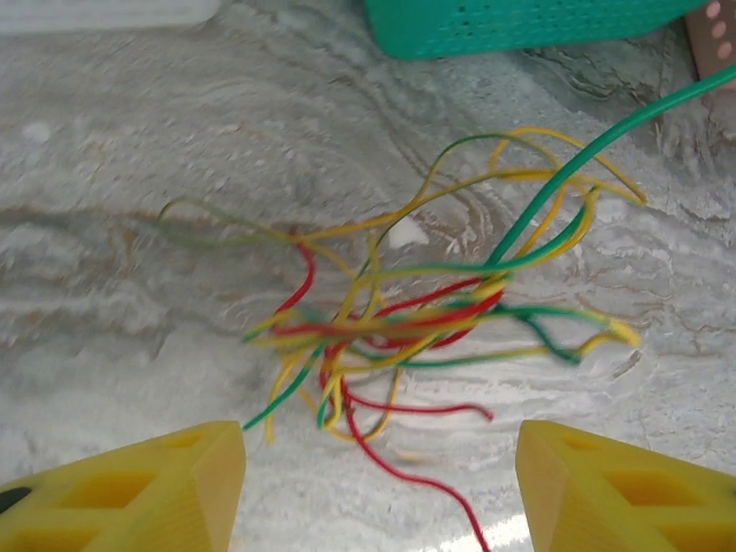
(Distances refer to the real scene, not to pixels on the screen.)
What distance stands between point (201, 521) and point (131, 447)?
1.8 centimetres

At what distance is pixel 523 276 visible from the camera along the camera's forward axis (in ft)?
0.82

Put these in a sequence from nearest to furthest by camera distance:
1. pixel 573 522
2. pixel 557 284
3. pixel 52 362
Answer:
pixel 573 522 < pixel 52 362 < pixel 557 284

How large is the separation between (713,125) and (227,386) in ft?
1.16

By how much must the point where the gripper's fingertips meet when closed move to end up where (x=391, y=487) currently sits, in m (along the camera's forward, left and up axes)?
(0.119, -0.007, -0.064)

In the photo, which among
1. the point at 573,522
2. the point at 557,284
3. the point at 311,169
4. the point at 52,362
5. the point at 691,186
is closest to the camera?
the point at 573,522

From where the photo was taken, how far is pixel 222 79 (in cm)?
23.0

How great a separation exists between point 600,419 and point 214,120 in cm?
25.8

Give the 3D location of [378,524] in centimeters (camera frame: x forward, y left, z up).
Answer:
(20.7, -0.2, -11.5)

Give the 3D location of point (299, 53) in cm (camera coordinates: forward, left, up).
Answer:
(24.3, 4.0, 12.1)

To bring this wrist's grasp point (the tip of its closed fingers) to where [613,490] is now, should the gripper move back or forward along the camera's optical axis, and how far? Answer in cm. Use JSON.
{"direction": "back", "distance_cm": 2.9}

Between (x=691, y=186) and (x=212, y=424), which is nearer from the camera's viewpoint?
(x=212, y=424)

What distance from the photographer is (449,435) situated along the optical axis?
0.22 m

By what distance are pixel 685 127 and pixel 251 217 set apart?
0.29 metres

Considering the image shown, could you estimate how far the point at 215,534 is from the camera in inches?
3.14

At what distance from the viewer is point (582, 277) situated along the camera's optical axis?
0.26 meters

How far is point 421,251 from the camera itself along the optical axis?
23.8cm

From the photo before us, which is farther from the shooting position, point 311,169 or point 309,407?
point 311,169

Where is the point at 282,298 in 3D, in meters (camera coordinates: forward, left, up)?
(0.216, 0.044, -0.010)

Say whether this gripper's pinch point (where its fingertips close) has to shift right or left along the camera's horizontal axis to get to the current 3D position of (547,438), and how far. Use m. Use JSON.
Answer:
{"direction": "right", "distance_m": 0.030}

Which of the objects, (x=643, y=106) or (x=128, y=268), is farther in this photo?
(x=643, y=106)

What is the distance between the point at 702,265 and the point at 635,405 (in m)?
0.10

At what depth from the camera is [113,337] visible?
19.6cm

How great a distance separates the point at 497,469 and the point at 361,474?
0.229 ft

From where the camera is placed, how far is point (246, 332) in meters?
0.21

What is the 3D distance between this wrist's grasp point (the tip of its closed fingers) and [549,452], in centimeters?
3.3

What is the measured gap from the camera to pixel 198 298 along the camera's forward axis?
0.680ft
